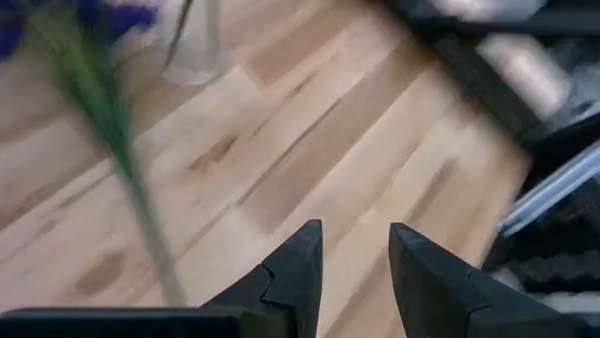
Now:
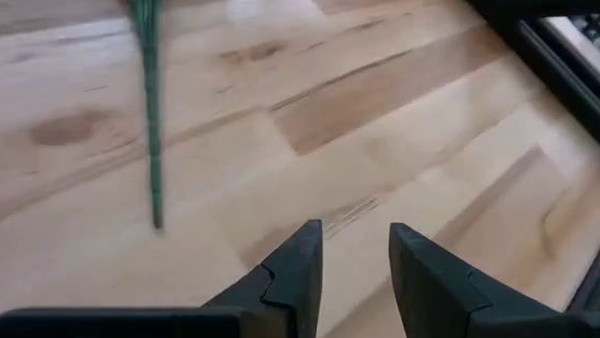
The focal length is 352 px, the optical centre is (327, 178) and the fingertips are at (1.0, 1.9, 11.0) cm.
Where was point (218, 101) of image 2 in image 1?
[197, 213]
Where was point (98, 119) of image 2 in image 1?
[119, 259]
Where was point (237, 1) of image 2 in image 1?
[188, 104]
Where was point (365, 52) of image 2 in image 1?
[304, 115]
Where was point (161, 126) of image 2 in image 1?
[164, 249]
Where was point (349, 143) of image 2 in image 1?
[303, 210]
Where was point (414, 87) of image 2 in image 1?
[349, 135]
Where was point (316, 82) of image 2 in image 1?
[269, 163]
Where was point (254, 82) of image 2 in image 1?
[221, 183]
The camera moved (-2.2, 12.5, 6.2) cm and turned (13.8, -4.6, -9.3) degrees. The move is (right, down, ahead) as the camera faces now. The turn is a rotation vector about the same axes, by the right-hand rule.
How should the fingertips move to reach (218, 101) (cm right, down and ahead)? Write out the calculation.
Same point in image 1: (197, 213)
Lens distortion: small
Corrected for the turn = (197, 213) rotated by (-13.8, 4.6, 9.3) degrees = (212, 280)
Shift in y = 280 - 101 = 179 px
Pixels from centre = 280 - 178 = 102 px
Depth = (focal length × move down - pixels from centre × move ahead) / shift = (352 × 12.5 - 102 × 6.2) / 179 = (4400 - 632.4) / 179 = 3767.6 / 179 = 21.0 cm
Right of the camera = (x - centre x) × depth / focal length = (218 - 327) × 21.0 / 352 = -6.5 cm
Down from the camera = (y - centre y) × depth / focal length = (101 - 178) × 21.0 / 352 = -4.6 cm
Offset = (right, down, depth) - fingertips = (-6.5, -4.6, 21.0) - (1.0, 1.9, 11.0) = (-7.5, -6.5, 10.0) cm
If I closed now, would that point be between the fingertips? no
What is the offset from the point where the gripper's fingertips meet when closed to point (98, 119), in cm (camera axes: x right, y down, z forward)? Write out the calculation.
Same point in image 1: (119, 259)
Lens distortion: small
Corrected for the turn = (119, 259) rotated by (-13.8, 4.6, 9.3) degrees = (124, 314)
Shift in y = 314 - 119 = 195 px
Pixels from centre = 314 - 178 = 136 px
Depth = (focal length × move down - pixels from centre × move ahead) / shift = (352 × 12.5 - 136 × 6.2) / 195 = (4400 - 843.2) / 195 = 3556.8 / 195 = 18.2 cm
Right of the camera ≈ -12.0 cm
Down from the camera ≈ -3.1 cm
Offset = (right, down, depth) - fingertips = (-12.0, -3.1, 18.2) - (1.0, 1.9, 11.0) = (-13.0, -5.0, 7.2) cm
If I closed now, would that point be between the fingertips? no
